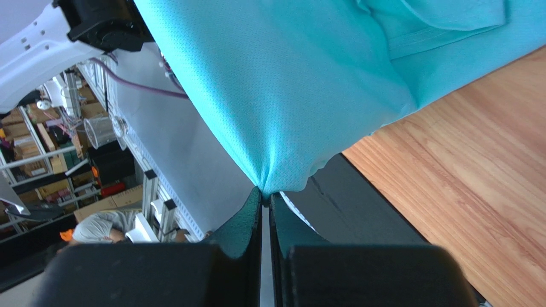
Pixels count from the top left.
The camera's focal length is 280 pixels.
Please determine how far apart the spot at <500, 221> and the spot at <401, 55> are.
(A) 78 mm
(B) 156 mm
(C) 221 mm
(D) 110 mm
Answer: (B)
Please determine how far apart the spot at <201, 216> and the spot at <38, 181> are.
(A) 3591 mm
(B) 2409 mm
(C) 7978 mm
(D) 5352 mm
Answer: (A)
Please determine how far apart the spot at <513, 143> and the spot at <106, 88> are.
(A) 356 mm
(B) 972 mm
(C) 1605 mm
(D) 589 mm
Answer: (B)
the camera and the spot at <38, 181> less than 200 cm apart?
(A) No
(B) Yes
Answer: (A)
